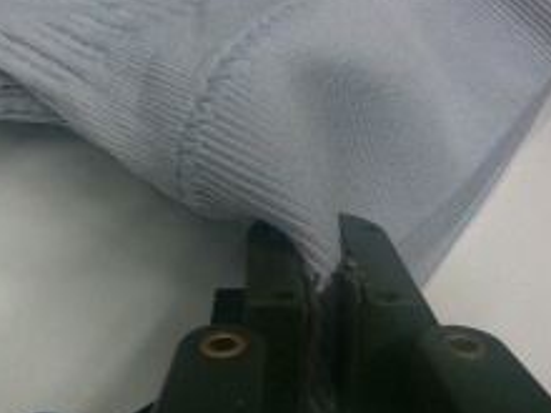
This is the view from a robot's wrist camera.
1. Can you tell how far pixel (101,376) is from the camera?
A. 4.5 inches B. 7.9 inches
A.
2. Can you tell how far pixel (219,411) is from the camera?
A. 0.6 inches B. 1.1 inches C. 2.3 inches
C.
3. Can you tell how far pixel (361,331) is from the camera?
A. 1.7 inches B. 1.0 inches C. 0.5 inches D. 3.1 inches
D.
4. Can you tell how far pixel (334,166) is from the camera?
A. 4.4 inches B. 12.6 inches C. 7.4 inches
A.
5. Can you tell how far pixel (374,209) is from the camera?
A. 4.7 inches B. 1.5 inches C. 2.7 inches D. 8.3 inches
A.
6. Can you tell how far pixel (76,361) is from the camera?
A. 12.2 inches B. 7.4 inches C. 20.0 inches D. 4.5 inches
D.
